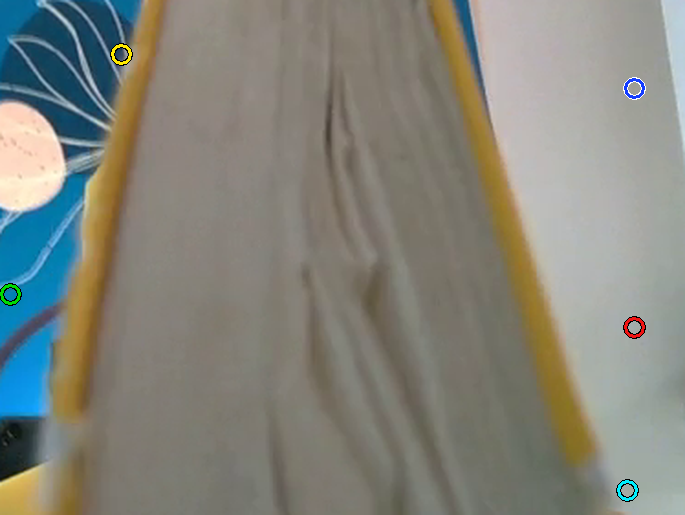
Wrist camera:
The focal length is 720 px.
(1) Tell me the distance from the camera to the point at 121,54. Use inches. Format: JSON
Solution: {"answer_in": 24.1}
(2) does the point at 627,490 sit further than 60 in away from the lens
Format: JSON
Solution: {"answer": false}
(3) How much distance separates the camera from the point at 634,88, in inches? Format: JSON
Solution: {"answer_in": 23.8}
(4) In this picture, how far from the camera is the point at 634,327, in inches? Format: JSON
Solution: {"answer_in": 25.7}
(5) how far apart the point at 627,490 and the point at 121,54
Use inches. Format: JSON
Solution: {"answer_in": 23.7}
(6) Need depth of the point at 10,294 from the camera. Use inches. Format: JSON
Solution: {"answer_in": 26.4}
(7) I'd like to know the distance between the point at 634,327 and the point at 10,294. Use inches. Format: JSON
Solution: {"answer_in": 22.4}
